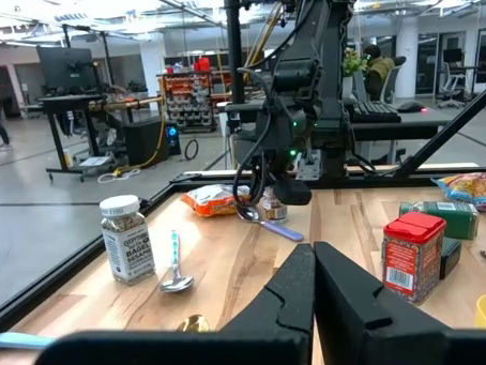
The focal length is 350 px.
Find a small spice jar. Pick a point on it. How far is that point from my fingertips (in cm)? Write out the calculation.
Where the fingertips would meet: at (311, 256), depth ≈ 11.0 cm
Small spice jar: at (122, 224), depth ≈ 42.5 cm
Ahead = object depth − fingertip depth = 42.5 − 11.0 = 31.5 cm
Right of the fingertips ≈ -20.3 cm
Down from the fingertips ≈ 1.6 cm
Total distance = √(ahead² + right² + down²) = √(31.5² + (-20.3)² + 1.6²) = 37.5 cm
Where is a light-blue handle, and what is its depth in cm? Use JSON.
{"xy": [291, 234], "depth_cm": 54.6}
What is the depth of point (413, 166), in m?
0.742
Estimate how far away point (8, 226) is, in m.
2.930
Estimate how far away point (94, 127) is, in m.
4.499
